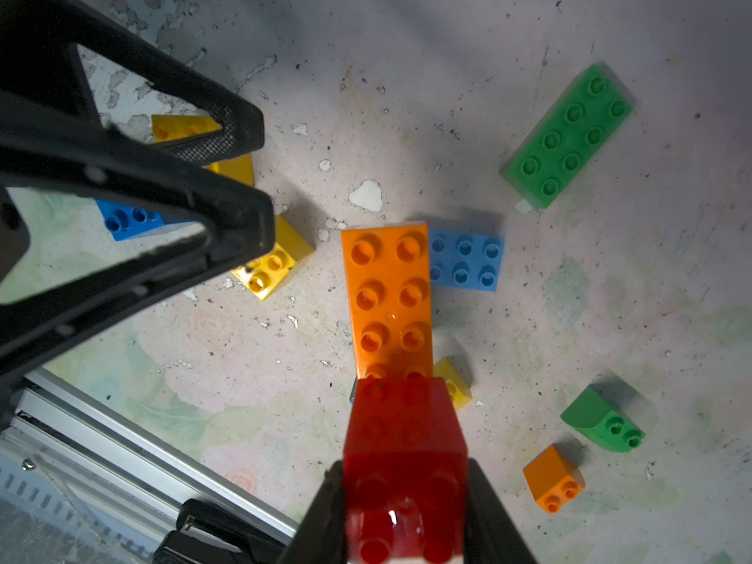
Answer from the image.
Query: From the wrist cam's point of view, where is the green brick at [591, 108] relative to the gripper's aim, horizontally and vertically?
Result: Right: 103 mm, then up: 94 mm
Query: Give the straight-line distance between the orange brick at [554, 476] and the tool tip.
Result: 193 mm
Query: Give the lateral move that would center the gripper on the yellow brick at [463, 390].
Result: Right: 43 mm
